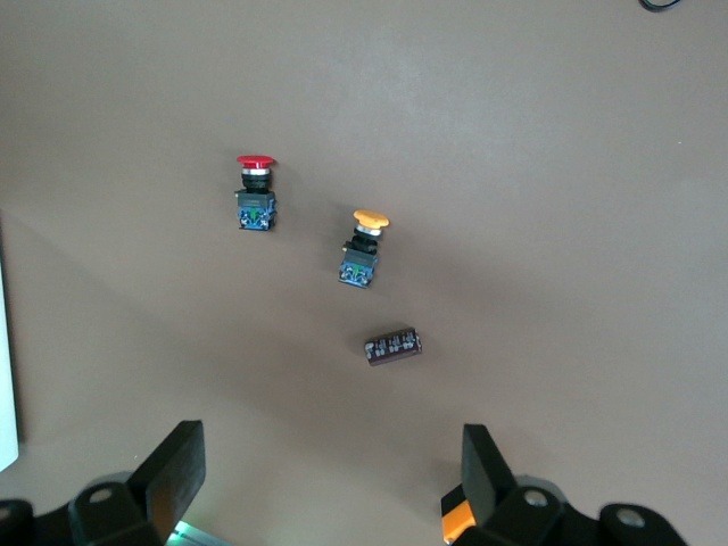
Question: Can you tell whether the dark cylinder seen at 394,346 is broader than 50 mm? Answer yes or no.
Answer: no

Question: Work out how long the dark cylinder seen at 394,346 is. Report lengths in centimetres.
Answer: Around 6.3 cm, longest side.

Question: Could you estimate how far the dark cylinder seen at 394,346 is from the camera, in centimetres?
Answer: The camera is 50.5 cm from the dark cylinder seen at 394,346.

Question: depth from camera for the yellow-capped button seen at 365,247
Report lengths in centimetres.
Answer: I'd say 47.3 cm.

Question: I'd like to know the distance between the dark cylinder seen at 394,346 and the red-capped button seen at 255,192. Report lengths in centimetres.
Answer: ~22.9 cm

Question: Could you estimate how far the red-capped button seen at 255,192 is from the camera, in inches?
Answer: It's roughly 18.6 in from the lens.

